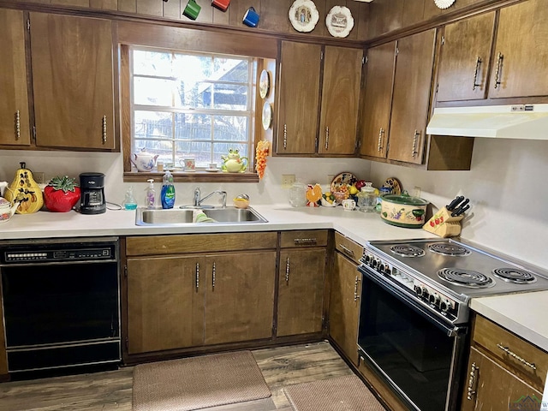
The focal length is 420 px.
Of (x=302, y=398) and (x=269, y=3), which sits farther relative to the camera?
(x=269, y=3)

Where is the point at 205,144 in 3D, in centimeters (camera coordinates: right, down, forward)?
(-54, -48, 329)

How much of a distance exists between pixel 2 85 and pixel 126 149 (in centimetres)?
84

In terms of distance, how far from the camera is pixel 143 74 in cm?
306

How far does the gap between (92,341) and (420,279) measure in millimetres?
1926

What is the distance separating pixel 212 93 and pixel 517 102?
2099 mm

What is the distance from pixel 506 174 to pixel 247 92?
1.94 meters

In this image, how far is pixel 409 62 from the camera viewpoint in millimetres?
2625

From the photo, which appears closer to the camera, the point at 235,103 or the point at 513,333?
the point at 513,333

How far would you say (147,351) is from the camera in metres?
2.68

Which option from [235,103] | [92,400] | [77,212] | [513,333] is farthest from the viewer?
[235,103]

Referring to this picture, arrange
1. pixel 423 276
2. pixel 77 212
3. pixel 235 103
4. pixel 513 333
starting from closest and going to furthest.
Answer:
1. pixel 513 333
2. pixel 423 276
3. pixel 77 212
4. pixel 235 103

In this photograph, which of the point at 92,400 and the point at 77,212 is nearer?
the point at 92,400

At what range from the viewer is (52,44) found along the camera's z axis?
2.53 metres

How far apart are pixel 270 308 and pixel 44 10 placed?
91.0 inches

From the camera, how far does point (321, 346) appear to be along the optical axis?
3.02 meters

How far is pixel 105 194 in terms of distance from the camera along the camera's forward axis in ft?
9.91

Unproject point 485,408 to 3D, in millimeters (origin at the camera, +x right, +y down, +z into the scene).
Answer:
(826, 790, 1643)

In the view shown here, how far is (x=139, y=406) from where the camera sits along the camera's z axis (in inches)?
89.8

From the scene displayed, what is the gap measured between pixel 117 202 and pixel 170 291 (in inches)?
33.5

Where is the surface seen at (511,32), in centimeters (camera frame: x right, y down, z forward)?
(109, -79, 193)

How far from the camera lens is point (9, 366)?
244cm

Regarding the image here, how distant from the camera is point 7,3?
95.3 inches
